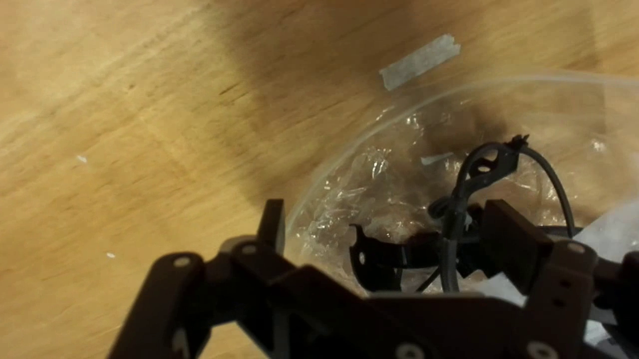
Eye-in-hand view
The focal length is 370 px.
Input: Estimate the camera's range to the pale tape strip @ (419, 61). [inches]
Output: 7.7
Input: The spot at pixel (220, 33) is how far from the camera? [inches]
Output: 7.2
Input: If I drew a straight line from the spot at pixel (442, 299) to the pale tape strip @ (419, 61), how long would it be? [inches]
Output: 5.6
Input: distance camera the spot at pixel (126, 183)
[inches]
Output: 8.7
